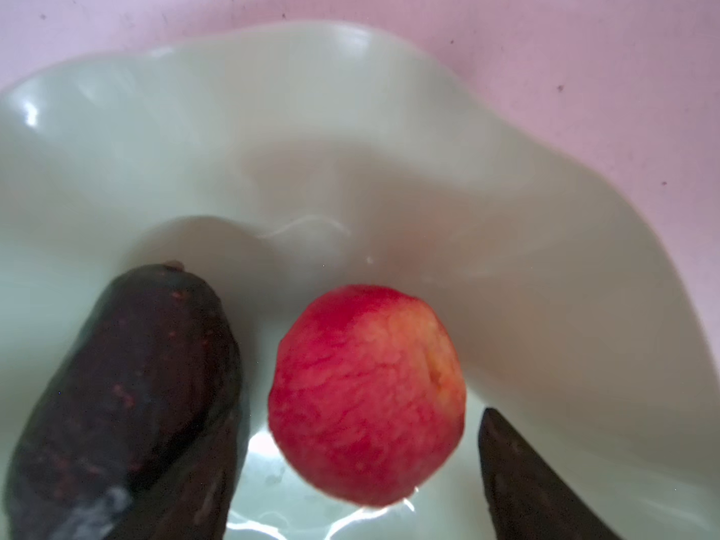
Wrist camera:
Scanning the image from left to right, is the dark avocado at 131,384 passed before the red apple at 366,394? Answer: Yes
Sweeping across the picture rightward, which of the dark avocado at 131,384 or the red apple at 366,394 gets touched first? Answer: The dark avocado
